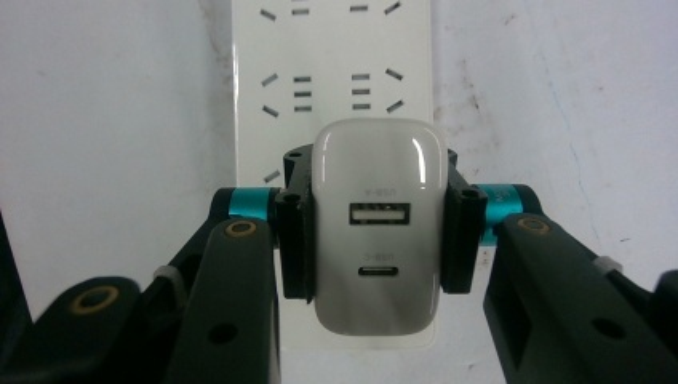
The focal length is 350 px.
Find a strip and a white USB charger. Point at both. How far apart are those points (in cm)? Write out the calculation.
Strip: pixel (331, 66), depth ≈ 14.8 cm
White USB charger: pixel (379, 229), depth ≈ 9.2 cm
Gap in the image plane ≈ 6.5 cm
Depth gap = 14.8 − 9.2 = 5.6 cm
Straight-line distance = √(gap in the image plane² + depth gap²) = √(6.5² + 5.6²) = 8.6 cm
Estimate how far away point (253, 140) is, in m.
0.151
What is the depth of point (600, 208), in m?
0.171
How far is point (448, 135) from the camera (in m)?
0.175
